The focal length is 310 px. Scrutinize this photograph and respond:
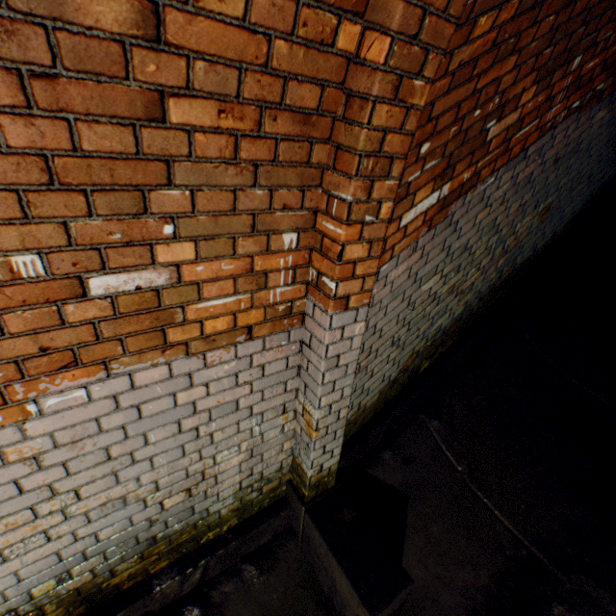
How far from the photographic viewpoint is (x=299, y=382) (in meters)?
1.93

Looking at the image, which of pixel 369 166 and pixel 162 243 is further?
pixel 369 166

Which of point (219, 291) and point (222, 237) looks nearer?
point (222, 237)

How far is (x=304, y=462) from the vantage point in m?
2.11

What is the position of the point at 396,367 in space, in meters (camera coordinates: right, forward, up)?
(0.74, 2.57, -0.49)

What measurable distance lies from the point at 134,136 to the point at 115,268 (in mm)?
437

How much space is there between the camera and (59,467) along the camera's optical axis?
4.31ft

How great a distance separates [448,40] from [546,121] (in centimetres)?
177

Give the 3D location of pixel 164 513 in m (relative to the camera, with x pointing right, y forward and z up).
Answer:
(-0.83, 1.79, -1.19)

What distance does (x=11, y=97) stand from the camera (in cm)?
74

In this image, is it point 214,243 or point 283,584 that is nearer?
point 214,243

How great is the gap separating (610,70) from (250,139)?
3.17 meters

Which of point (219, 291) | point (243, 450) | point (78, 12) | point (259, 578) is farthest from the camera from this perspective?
point (259, 578)

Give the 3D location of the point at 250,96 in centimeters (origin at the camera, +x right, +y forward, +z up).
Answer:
(-19, 101, 69)

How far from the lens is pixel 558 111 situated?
2254 mm

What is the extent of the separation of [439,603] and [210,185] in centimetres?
296

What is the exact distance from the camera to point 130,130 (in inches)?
35.3

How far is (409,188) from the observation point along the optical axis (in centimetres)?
172

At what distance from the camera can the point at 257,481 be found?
217cm

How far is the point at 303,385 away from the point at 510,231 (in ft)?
7.43

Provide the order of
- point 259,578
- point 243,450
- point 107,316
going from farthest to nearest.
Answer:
point 259,578 → point 243,450 → point 107,316

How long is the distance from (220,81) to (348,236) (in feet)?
2.31

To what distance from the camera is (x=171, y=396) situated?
4.82 feet
